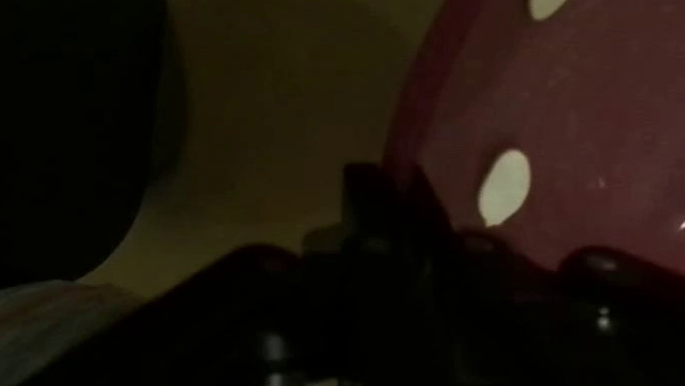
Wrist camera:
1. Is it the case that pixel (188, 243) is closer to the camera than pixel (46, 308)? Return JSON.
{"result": false}
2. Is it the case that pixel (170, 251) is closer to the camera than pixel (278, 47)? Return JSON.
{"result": false}
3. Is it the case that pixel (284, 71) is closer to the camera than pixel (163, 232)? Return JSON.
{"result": true}
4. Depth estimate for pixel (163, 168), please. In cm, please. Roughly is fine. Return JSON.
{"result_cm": 75}
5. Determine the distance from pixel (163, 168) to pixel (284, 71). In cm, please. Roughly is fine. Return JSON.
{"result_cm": 18}
